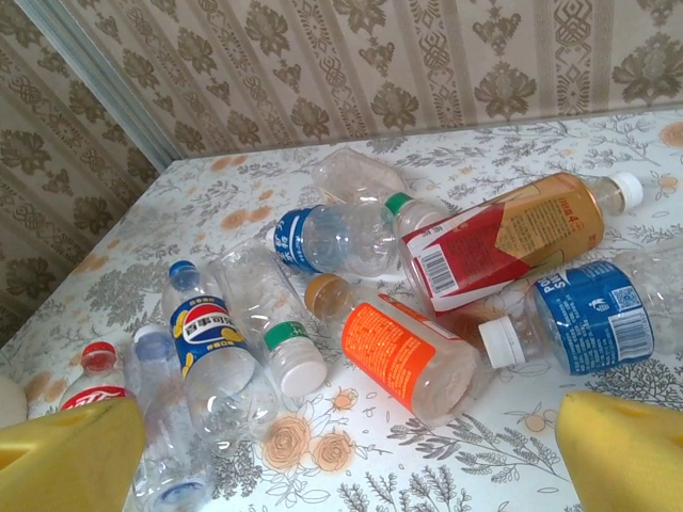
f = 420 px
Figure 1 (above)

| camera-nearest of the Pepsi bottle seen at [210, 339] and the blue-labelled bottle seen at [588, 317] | the blue-labelled bottle |
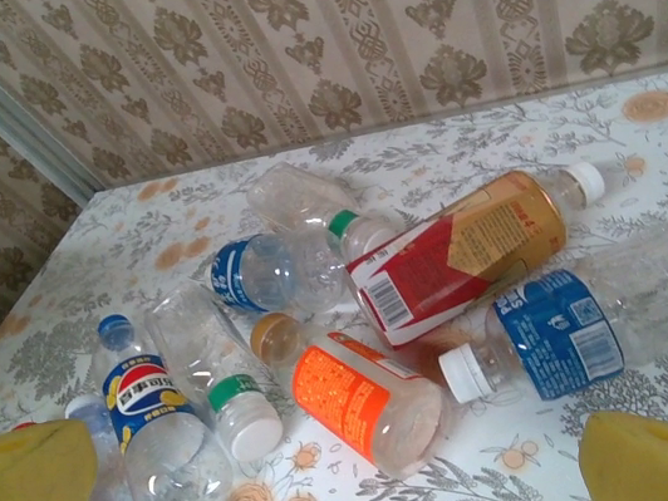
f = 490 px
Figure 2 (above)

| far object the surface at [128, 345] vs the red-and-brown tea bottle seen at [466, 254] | the surface at [128, 345] |
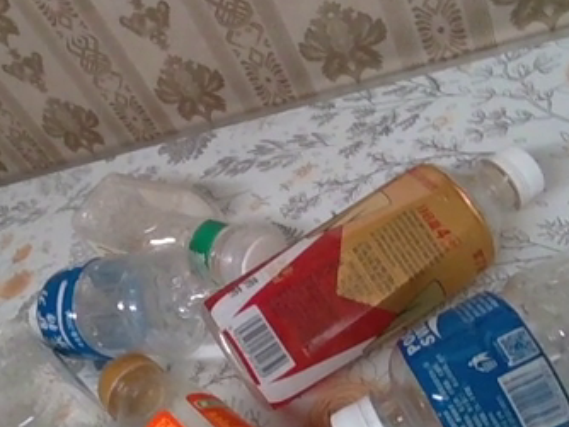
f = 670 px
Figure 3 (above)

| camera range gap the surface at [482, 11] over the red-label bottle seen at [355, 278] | 18.5 centimeters |
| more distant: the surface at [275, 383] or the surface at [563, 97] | the surface at [563, 97] |
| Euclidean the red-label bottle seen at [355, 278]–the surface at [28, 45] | 41.6 centimeters |
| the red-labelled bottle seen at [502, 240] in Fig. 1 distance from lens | 29.2 centimeters |
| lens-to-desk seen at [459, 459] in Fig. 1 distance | 26.6 centimeters |
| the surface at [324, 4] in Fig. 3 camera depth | 52.0 centimeters |
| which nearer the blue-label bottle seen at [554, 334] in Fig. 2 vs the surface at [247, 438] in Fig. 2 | the blue-label bottle seen at [554, 334] in Fig. 2 |
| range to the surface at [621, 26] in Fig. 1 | 39.3 centimeters |
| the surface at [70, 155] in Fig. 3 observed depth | 68.6 centimeters |
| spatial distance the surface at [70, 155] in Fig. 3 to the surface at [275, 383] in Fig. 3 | 45.6 centimeters |
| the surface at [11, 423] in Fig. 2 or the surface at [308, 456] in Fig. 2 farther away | the surface at [11, 423] in Fig. 2 |
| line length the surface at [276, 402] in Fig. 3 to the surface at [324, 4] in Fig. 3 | 32.1 centimeters |
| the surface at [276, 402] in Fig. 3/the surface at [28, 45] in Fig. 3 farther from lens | the surface at [28, 45] in Fig. 3 |
